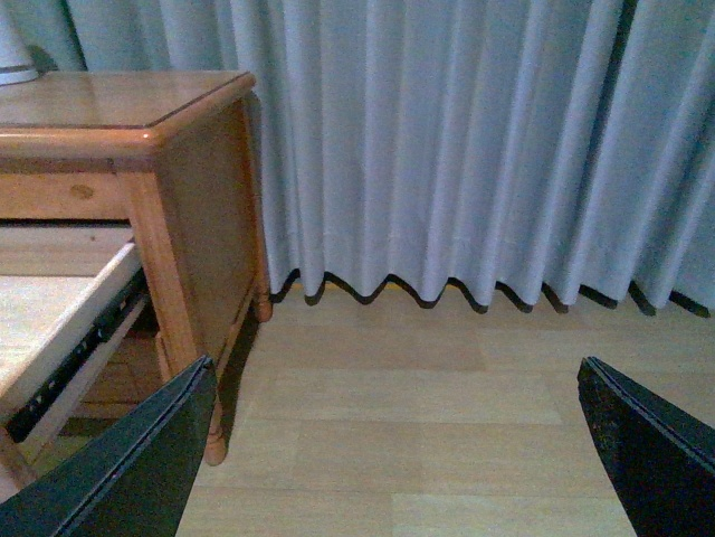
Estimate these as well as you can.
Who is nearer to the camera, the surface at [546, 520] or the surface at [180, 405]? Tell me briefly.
The nearer one is the surface at [180, 405].
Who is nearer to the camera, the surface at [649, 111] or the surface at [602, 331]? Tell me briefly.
The nearer one is the surface at [649, 111].
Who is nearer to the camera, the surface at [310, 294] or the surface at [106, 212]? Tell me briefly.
The nearer one is the surface at [106, 212].
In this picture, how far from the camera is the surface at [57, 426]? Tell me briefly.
Maybe 35.2 cm.
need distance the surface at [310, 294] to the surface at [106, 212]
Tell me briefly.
Straight line: 60.2 cm.
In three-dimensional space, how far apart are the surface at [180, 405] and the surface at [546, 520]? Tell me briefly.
They're about 68.8 cm apart.
